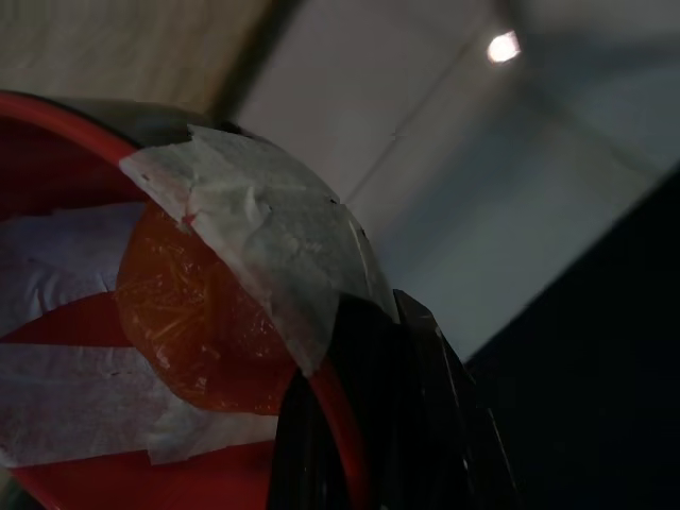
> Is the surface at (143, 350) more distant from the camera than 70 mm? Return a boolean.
True
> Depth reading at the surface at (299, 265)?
Approx. 63 mm
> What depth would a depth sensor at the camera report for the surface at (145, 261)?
Approx. 118 mm
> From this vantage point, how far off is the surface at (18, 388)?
Approx. 130 mm
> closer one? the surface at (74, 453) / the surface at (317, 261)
The surface at (317, 261)
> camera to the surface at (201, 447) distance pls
Approx. 151 mm
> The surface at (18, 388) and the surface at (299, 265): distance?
Approx. 122 mm
